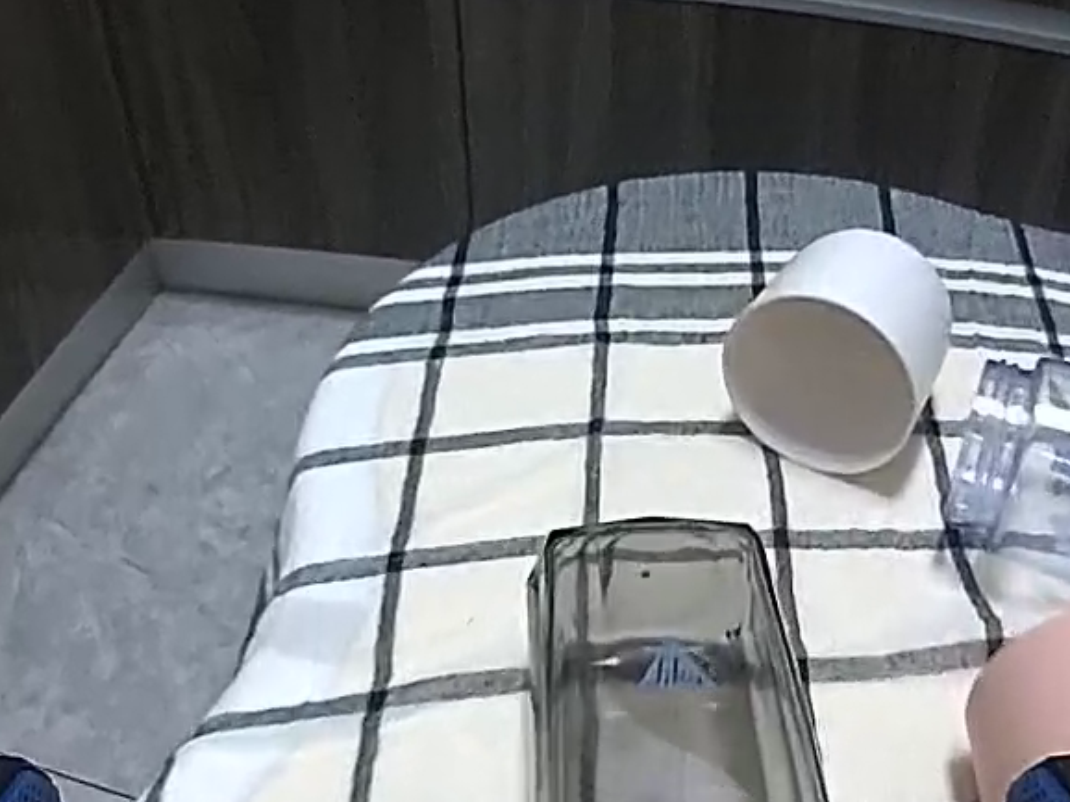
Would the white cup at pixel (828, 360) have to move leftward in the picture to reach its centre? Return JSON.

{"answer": "yes"}

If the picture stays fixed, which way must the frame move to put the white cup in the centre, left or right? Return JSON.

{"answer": "right"}

